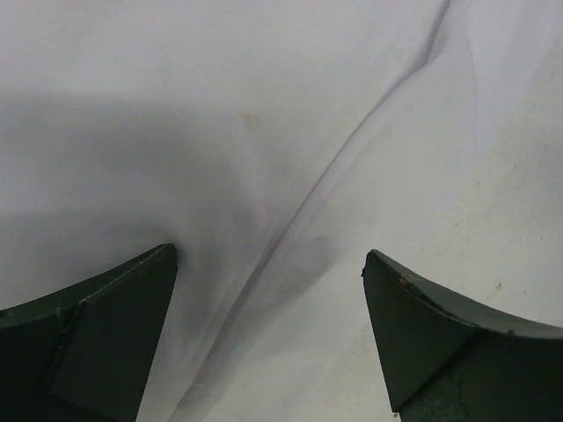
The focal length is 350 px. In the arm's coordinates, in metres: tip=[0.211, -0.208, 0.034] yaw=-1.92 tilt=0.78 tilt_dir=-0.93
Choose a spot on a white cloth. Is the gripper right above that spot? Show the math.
White cloth: pixel (278, 138)
Spot straight below the gripper: (249, 241)
Offset right in the picture ≈ 0.015 m
Offset up in the picture ≈ 0.048 m
Picture right, in the arm's axes = (cos(yaw), sin(yaw)) = (cos(-1.92), sin(-1.92)) = (-0.342, -0.940)
Picture up, in the arm's axes = (-sin(yaw), cos(yaw)) = (0.940, -0.342)
Move = offset right × picture right + offset up × picture up = 0.015 × (-0.342, -0.940) + 0.048 × (0.940, -0.342) = (0.040, -0.031) m
Goal = tip + move = (0.211, -0.208) + (0.040, -0.031) = (0.251, -0.239) m
Distance to move = √(0.040² + (-0.031)²) = 0.051 m
Lined up (within 0.02 m)? 0.051 ≥ 0.02, so no
